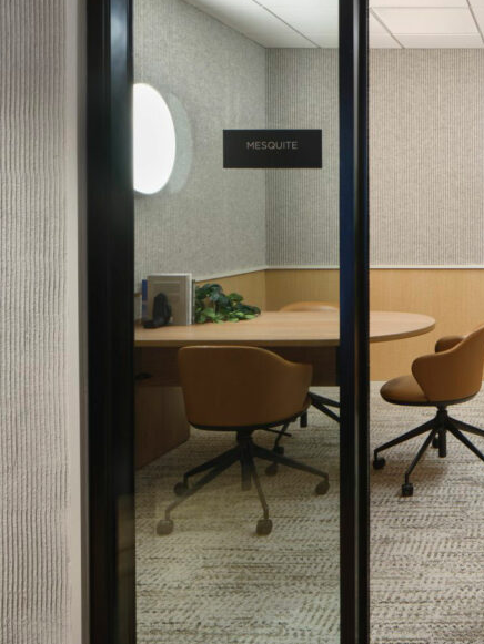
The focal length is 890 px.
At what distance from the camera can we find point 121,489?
2514 millimetres

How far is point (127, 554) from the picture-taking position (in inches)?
99.4

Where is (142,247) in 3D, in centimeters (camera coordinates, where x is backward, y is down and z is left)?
(-244, -21, 27)

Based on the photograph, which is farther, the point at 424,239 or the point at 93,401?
the point at 424,239

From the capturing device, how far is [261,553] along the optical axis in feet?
8.12

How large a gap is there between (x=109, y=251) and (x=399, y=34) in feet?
15.7

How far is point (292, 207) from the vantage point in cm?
239

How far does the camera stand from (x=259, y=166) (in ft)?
7.84

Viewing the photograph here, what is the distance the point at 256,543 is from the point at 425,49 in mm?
5521

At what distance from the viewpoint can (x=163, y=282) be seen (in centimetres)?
247

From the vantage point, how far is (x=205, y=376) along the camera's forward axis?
243 cm

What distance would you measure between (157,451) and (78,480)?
0.74ft

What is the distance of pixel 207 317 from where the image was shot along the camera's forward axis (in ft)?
8.08

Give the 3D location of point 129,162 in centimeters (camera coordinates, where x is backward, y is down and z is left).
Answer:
(-242, -44, 31)

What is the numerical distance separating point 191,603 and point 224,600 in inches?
3.6

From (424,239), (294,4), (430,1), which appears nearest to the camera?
(294,4)

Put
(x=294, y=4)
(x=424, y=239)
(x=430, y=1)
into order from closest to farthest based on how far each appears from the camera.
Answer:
1. (x=294, y=4)
2. (x=430, y=1)
3. (x=424, y=239)

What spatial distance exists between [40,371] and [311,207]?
0.84 metres

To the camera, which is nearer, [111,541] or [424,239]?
[111,541]

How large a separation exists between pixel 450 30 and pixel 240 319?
470cm

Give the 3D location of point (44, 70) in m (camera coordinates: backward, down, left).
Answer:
(-2.31, -0.66, 0.52)

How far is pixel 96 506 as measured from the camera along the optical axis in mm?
2487
